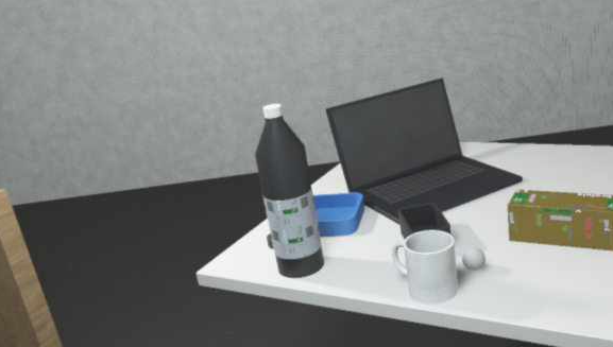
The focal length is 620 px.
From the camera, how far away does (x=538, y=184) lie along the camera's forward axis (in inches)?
52.89

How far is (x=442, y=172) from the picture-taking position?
1.47 meters

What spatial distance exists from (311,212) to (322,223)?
157mm

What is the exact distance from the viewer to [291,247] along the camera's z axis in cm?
111.0

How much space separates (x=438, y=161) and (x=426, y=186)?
15.1cm

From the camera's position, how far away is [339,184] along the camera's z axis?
1.54 metres

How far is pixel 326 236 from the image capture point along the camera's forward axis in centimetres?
127.1

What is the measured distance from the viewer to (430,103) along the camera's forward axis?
1526mm

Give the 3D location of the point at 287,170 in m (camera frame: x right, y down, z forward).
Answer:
(-0.032, -0.005, 1.061)

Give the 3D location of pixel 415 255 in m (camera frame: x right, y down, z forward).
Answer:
(0.171, 0.128, 0.958)

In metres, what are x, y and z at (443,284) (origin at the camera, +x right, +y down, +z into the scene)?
(0.217, 0.177, 0.967)

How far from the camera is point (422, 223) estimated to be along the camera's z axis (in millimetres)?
1237

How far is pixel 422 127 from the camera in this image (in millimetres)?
1515

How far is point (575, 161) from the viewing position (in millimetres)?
1428

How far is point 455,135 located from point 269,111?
0.66 meters

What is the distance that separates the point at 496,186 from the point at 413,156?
23.7 cm

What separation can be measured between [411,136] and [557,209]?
0.51m
